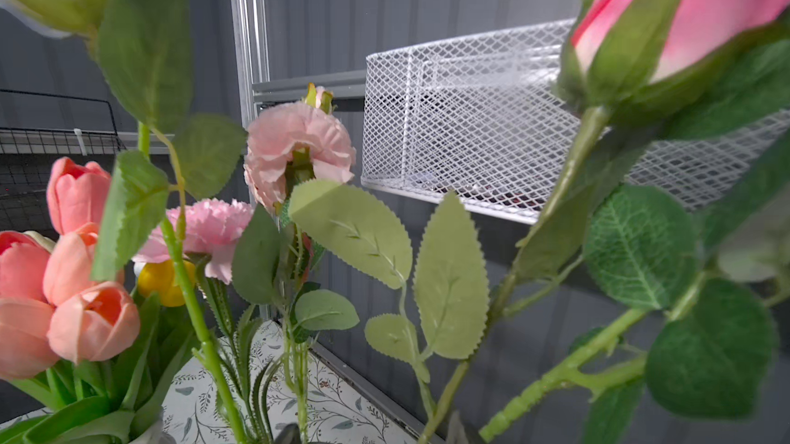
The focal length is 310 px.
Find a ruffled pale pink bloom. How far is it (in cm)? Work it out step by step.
Pixel: (290, 127)
Endpoints: (244, 168), (346, 131)
Span in the image = √((346 − 244)² + (168 − 131)²) = 109 px
True span ≈ 7.2 cm
Distance from the camera = focal length × true span / span in the image = 310 × 7.2 / 109 = 20.5 cm
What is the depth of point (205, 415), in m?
0.479
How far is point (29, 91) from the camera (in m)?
0.419
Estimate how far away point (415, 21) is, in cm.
36.4
